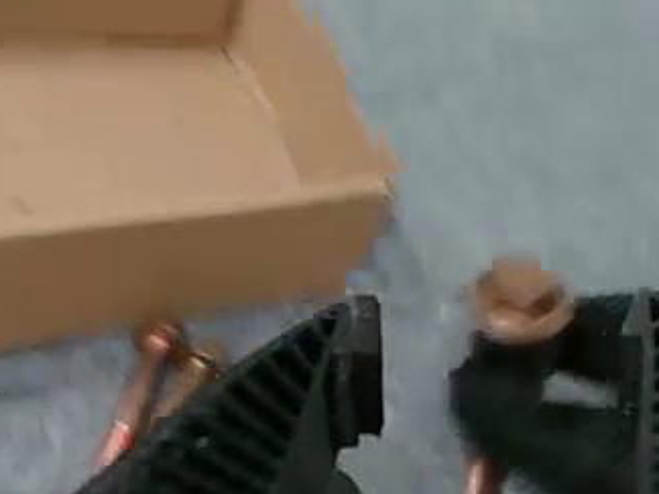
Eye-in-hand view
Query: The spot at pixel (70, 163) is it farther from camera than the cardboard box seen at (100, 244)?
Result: Yep
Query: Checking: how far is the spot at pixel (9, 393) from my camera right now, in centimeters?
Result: I'd estimate 35.8 centimeters.
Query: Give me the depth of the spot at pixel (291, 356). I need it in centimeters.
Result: About 12.0 centimeters.
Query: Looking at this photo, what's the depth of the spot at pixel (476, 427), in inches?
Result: Its depth is about 8.1 inches.
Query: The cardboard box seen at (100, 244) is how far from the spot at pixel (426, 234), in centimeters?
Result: Just about 17.1 centimeters.
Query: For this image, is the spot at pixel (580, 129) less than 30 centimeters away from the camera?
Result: Nope
